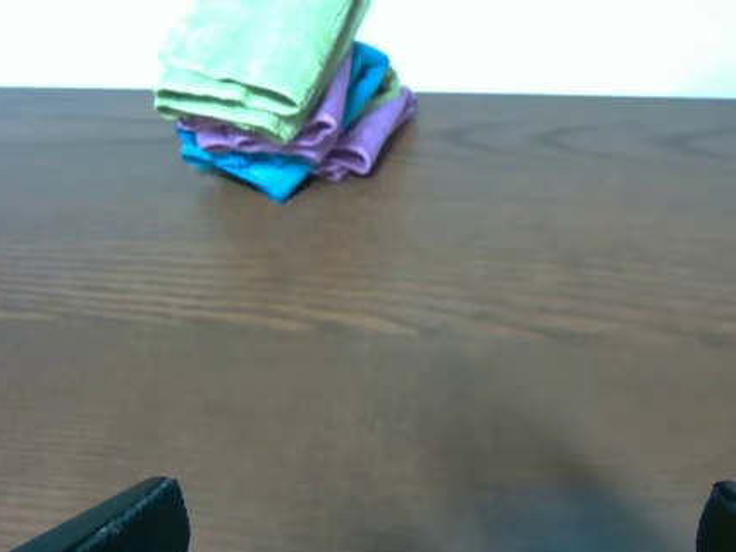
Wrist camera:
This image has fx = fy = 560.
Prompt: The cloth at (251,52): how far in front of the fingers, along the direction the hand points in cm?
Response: Looks like 33.1cm.

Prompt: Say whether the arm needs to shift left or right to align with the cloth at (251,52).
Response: I'm going with left.

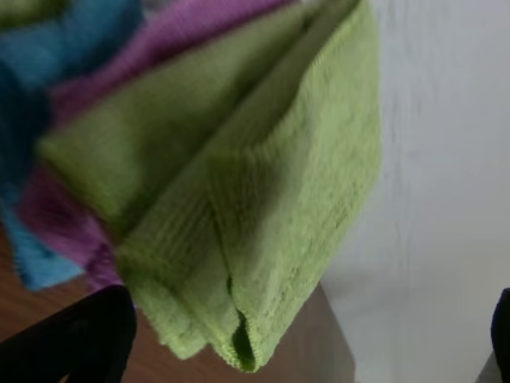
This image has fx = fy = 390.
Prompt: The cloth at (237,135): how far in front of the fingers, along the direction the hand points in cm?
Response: Looks like 3.3cm.

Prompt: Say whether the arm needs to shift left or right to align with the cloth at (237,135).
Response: I'm going with left.

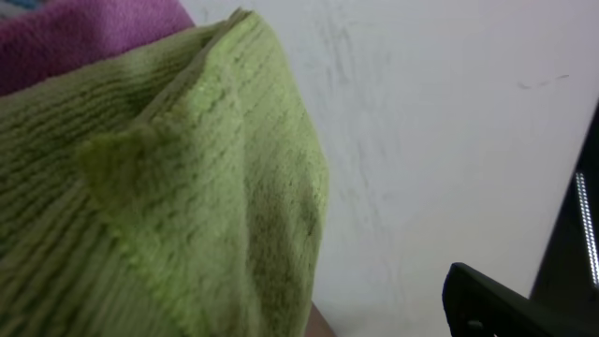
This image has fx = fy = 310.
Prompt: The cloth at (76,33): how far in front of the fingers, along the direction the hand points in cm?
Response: Looks like 3.0cm.

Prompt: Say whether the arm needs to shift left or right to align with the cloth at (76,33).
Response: I'm going with left.

